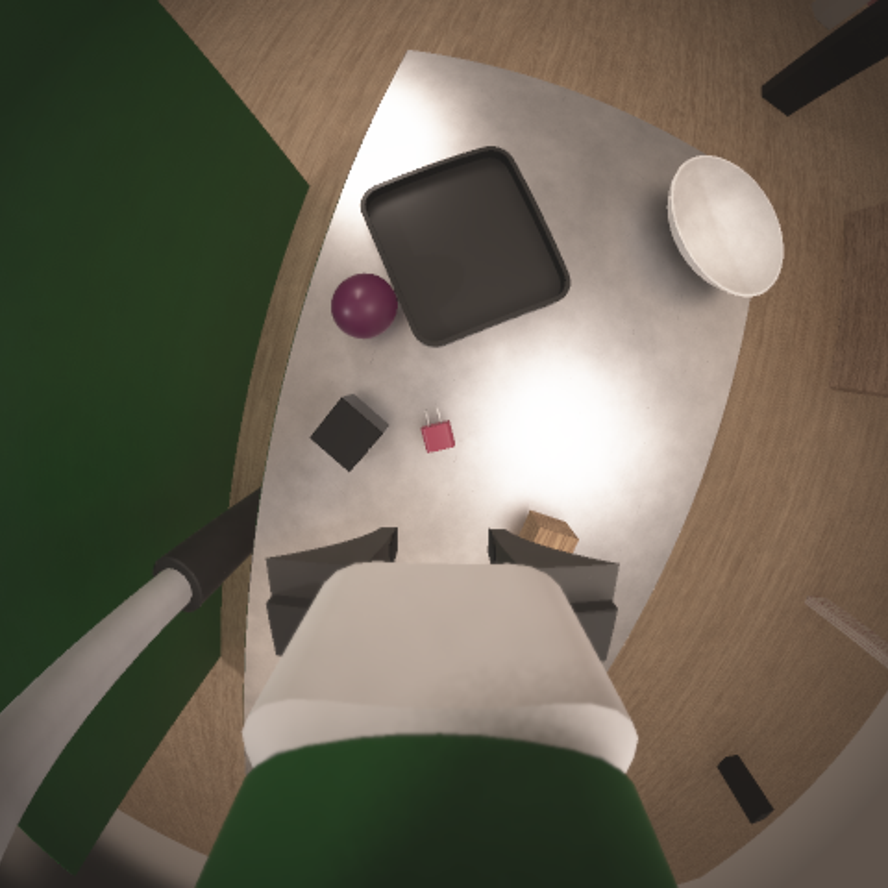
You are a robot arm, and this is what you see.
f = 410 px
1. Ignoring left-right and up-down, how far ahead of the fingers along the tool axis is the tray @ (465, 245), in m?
Around 0.268 m forward.
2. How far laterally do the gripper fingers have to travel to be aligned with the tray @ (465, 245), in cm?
About 2.2 cm to the right.
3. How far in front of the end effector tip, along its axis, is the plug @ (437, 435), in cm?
Approx. 25.7 cm.
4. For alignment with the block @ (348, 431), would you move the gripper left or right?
Left, judging by the image.
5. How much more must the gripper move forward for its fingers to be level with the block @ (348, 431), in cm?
Roughly 22.5 cm ahead of the tips.
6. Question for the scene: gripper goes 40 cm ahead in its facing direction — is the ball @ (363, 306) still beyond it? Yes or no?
no
